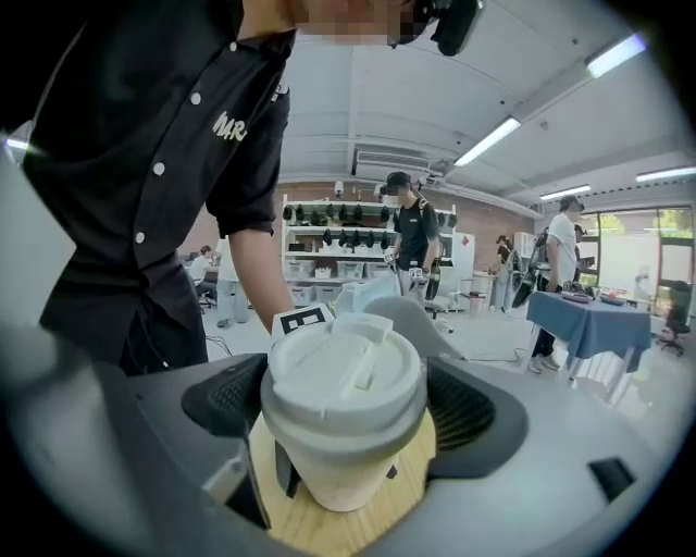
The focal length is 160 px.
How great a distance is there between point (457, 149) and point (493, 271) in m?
2.921

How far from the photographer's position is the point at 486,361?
1303 mm

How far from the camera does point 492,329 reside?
6.562 feet

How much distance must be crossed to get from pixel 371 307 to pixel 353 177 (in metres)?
3.221

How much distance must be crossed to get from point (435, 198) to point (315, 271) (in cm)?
304.8

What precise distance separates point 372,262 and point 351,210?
96.3cm

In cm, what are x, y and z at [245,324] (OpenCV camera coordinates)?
(-151.0, 72.9, 220.5)

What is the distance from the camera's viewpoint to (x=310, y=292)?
2857 mm

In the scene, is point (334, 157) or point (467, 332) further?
point (334, 157)

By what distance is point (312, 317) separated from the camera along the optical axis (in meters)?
0.233

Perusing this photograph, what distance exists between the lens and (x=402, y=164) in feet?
8.098

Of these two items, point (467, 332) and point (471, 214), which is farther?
point (471, 214)

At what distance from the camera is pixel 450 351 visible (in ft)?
1.887

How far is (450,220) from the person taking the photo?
2595mm

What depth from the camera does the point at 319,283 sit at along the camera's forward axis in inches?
116.69

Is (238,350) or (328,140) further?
(328,140)

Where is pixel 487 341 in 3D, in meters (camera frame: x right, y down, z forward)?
(1.858, 0.852, 1.693)
